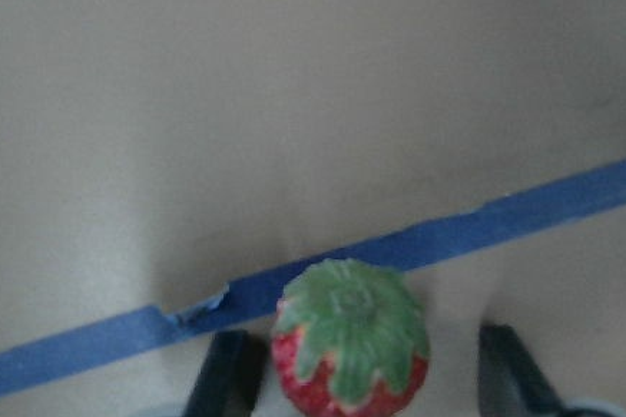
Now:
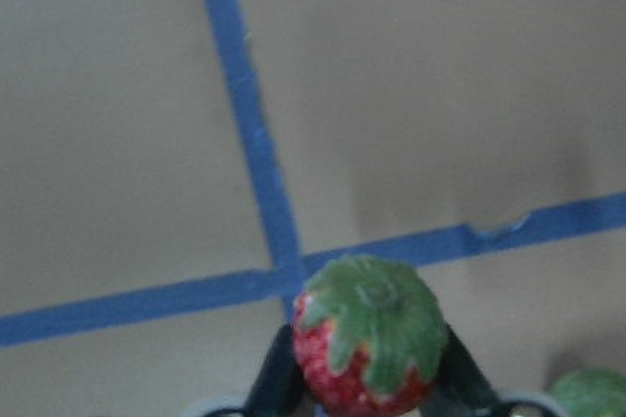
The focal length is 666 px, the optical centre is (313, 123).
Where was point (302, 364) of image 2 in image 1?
moved
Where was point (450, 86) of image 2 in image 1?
[113, 132]
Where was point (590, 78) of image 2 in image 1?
[287, 108]
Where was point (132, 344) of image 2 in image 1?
out of view
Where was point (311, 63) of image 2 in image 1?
out of view
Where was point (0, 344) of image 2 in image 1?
out of view
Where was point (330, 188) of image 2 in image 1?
out of view
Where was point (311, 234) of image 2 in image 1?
out of view
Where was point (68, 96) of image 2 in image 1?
out of view
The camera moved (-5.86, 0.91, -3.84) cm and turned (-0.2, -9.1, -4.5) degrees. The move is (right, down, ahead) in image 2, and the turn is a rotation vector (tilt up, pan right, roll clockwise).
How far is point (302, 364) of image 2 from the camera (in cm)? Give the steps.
In image 1: it moved, so can't triangulate
Estimated depth: about 13.1 cm
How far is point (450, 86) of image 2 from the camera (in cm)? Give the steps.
In image 1: (113, 132)
Lens distortion: small
Corrected for the turn = (113, 132) rotated by (0.2, 9.1, 4.5) degrees = (224, 118)
Shift in x = 224 - 450 = -226 px
Pixels from centre = 224 - 313 = -89 px
Depth = (focal length * move right - pixels from centre * move ahead) / shift = (666 * (-5.86) - (-89) * (-3.84)) / (-226) = (-3902.76 - 341.76) / (-226) = -4244.52 / (-226) = 18.8 cm
